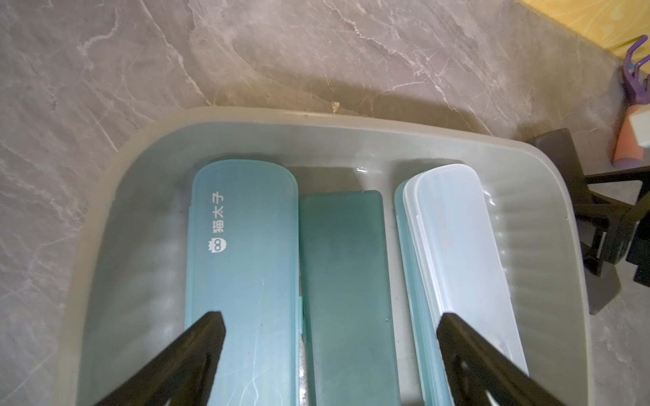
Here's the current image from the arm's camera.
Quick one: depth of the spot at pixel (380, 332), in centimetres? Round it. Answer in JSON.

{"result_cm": 18}

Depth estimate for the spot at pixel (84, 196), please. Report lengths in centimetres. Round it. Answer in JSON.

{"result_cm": 16}

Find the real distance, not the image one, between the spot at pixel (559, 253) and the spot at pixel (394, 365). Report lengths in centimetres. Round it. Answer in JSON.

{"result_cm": 18}

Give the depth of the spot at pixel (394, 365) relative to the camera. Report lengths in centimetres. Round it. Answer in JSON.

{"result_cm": 18}

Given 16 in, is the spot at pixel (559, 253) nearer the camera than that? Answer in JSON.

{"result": true}

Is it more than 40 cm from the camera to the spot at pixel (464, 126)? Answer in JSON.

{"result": false}

